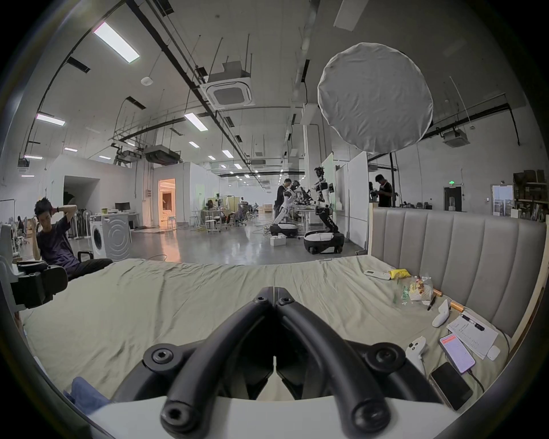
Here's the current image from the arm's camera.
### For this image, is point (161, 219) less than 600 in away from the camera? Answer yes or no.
Yes.

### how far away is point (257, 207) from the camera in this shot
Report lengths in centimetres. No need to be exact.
714

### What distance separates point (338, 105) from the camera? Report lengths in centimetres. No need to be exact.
92

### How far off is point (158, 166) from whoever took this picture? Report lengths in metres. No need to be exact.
6.30

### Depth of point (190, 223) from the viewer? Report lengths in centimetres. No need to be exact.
644

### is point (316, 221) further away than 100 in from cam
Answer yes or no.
Yes.

